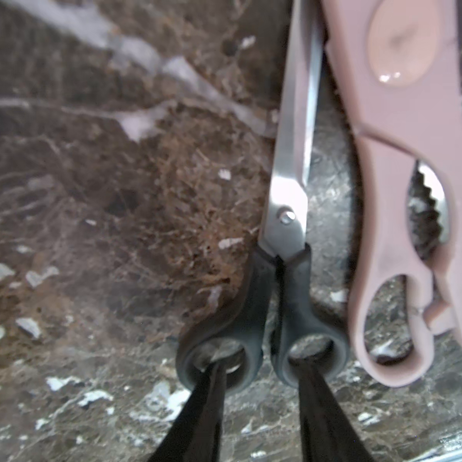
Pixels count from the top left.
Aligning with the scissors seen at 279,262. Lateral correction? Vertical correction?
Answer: 0.2 inches right, 1.7 inches up.
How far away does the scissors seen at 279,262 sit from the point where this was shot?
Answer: 3.2 inches.
